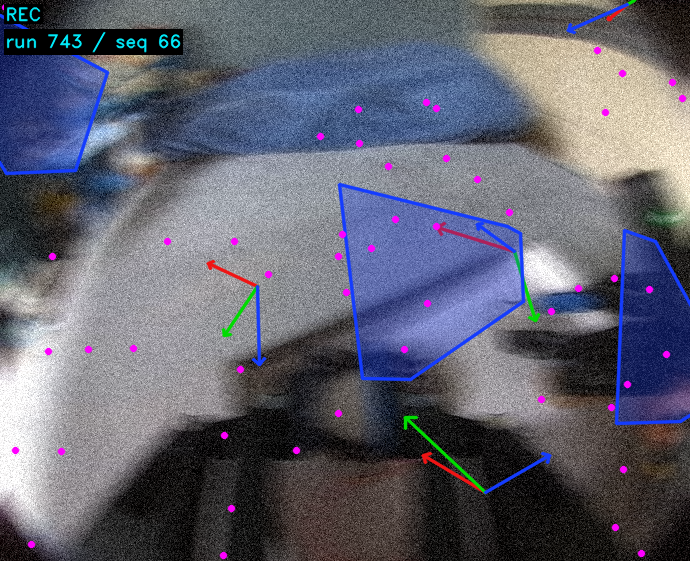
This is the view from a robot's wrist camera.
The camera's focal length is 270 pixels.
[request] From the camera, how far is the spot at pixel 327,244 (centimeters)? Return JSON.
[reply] {"estimate_cm": 29.3}
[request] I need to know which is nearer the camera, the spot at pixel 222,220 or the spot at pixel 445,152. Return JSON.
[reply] {"estimate": "spot at pixel 222,220"}
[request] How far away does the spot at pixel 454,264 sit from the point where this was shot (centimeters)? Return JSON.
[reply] {"estimate_cm": 25.8}
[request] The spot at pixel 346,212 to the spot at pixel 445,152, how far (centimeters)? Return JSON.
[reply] {"estimate_cm": 44.1}
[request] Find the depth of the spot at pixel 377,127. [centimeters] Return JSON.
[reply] {"estimate_cm": 67.2}
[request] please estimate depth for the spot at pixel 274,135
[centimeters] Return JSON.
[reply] {"estimate_cm": 64.8}
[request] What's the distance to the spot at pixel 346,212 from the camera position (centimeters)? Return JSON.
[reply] {"estimate_cm": 34.1}
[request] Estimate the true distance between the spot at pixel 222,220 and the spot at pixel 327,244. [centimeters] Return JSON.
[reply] {"estimate_cm": 17.5}
